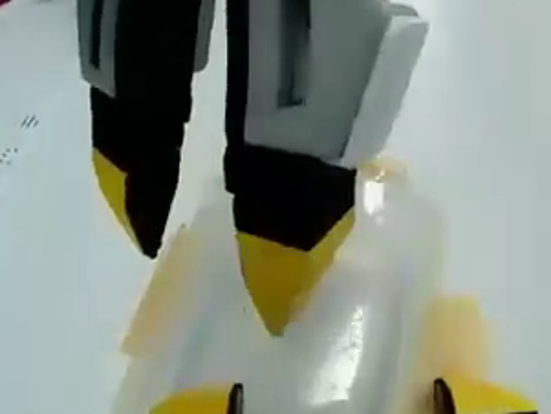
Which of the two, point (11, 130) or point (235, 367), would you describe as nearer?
point (235, 367)

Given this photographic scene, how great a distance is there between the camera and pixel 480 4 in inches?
15.17

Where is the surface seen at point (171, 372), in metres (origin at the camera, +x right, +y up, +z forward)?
(-0.063, -0.095, 0.206)

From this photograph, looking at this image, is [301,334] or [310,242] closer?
[310,242]

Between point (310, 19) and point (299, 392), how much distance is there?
0.19 meters

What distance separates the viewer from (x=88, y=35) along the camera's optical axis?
0.331 ft

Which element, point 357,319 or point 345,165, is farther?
point 357,319

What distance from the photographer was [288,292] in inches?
4.00

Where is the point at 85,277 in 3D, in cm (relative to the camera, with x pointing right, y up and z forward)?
(-13.2, -4.7, 24.1)

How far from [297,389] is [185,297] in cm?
8.5

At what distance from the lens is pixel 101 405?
0.645 ft

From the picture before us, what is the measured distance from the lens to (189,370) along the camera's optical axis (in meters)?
0.21

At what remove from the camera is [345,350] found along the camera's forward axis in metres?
0.20

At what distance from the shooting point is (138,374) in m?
0.21

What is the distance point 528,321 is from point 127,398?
24.9 centimetres

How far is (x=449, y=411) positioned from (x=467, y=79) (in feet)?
1.03

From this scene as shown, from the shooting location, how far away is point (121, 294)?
234mm

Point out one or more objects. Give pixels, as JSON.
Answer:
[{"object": "clear plastic food container", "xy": [334, 315]}]
